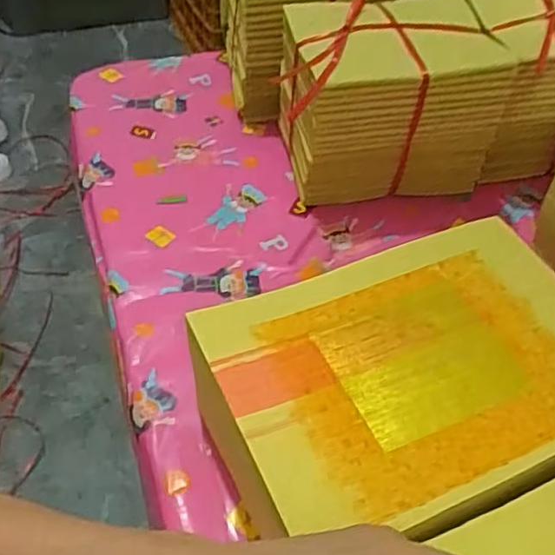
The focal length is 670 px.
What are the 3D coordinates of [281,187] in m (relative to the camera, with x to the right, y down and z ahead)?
(0.004, -0.080, 0.594)

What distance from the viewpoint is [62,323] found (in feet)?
4.673

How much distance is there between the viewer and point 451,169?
22.93 inches

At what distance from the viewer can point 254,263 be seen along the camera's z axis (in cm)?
53.9

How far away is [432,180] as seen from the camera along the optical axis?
590 mm

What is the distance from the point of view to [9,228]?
156.9 centimetres

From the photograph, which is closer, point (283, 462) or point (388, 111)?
point (283, 462)

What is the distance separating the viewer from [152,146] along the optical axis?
2.066ft

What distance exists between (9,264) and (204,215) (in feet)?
3.563

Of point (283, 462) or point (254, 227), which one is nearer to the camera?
point (283, 462)

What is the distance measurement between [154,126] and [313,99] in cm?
20.8

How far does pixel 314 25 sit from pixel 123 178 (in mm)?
213

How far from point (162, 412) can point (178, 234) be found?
0.549ft

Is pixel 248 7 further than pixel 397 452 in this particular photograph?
Yes

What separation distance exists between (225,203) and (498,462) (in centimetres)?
32.5

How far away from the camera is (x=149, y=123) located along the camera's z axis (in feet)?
2.125

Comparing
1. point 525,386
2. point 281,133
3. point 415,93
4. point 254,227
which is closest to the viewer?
point 525,386

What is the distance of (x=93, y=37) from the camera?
209.2 cm

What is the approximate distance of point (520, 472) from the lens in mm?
340

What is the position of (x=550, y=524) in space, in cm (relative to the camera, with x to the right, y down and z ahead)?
(13.2, 12.0, 32.2)

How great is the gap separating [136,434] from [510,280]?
261 millimetres

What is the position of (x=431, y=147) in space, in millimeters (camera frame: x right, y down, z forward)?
(129, -109, 561)

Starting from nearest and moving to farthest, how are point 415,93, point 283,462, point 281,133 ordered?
point 283,462 < point 415,93 < point 281,133
